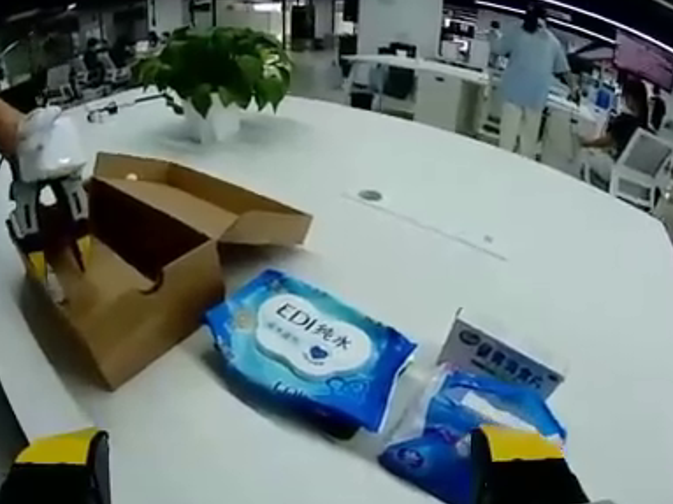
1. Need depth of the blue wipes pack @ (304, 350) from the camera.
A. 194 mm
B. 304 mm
B.
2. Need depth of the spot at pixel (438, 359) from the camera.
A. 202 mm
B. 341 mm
B.
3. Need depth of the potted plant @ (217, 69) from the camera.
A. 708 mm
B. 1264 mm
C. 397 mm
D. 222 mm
A.
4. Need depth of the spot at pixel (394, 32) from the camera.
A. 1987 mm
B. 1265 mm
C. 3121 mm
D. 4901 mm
D.
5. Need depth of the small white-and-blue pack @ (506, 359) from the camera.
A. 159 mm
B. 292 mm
B.
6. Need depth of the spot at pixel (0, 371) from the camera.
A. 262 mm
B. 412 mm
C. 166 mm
A.
